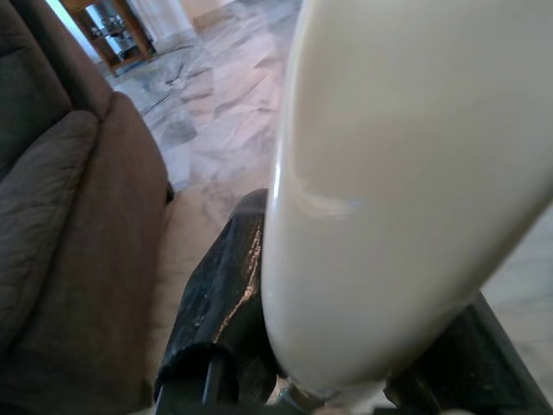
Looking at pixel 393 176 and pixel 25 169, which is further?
pixel 25 169

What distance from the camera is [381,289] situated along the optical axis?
6.4 centimetres

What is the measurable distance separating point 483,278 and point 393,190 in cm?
2.7

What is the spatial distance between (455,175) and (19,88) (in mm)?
1071

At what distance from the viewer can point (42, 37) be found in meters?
0.923

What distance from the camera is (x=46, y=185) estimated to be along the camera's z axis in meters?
0.791

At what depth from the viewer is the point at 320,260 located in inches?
2.59

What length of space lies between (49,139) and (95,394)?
2.027ft

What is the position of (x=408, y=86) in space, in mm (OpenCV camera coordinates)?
(21, -19, 56)

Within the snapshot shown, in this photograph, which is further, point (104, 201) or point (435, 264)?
point (104, 201)

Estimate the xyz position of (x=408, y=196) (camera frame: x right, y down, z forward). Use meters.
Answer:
(0.023, -0.001, 0.061)

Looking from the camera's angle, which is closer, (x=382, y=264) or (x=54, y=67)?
(x=382, y=264)

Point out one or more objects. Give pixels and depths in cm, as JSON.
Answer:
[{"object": "stick", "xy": [406, 172], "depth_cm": 5.9}]

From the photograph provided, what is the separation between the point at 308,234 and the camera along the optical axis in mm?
66

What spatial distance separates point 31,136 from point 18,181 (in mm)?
161

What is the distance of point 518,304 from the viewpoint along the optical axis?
81.3cm

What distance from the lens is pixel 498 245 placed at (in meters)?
0.064

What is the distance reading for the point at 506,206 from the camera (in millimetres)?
60
